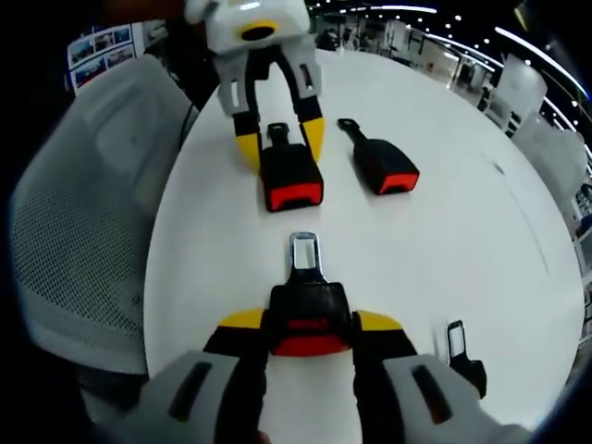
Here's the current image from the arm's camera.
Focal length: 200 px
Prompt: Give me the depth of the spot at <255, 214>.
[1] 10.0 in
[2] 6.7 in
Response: [2]

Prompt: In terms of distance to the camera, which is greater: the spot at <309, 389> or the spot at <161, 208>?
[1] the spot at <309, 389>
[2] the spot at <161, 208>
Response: [2]

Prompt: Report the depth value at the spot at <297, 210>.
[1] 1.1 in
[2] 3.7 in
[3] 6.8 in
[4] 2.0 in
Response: [3]

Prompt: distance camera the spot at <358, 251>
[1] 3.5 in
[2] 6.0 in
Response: [2]

